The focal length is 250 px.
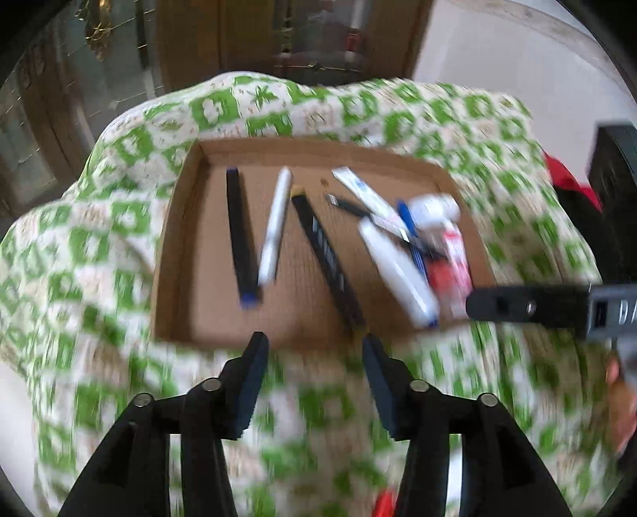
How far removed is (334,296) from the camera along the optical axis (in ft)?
0.667

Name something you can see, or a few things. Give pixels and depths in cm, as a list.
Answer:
- cardboard tray (175,255): 17.5 cm

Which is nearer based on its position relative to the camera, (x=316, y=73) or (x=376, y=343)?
(x=376, y=343)

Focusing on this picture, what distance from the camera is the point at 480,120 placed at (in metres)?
0.241

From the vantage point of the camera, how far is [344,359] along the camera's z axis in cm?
19.9

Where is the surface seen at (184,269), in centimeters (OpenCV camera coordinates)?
(-11.0, -0.2, 18.8)

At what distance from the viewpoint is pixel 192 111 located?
18.6 cm

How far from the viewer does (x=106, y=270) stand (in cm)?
15.5

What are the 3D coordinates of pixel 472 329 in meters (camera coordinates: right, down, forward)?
(0.176, 0.064, 0.223)

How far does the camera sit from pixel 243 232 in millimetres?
209

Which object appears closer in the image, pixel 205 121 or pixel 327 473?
pixel 327 473

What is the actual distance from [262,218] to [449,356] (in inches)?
9.14

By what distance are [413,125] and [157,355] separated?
0.363 metres

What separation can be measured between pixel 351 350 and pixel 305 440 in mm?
87

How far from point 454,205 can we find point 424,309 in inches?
5.89

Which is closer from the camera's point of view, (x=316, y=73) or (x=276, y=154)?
(x=276, y=154)

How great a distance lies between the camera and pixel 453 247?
0.245m

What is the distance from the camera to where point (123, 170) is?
0.195 metres
